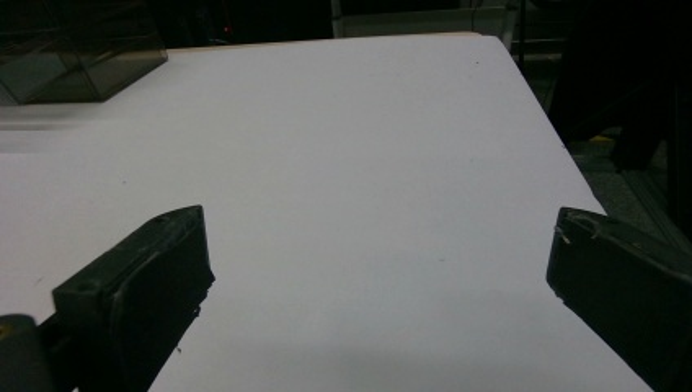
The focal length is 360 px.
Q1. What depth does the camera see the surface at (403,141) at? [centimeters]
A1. Roughly 24.5 cm from the viewpoint.

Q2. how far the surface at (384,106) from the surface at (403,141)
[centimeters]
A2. I'd say 5.7 cm.

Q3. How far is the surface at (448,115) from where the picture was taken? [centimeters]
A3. 26.7 cm or so.

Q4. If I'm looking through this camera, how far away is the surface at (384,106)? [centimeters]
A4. Estimated at 28.9 cm.

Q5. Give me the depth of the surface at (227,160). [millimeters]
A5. I'd say 249 mm.

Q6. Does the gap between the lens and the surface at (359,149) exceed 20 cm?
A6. Yes.

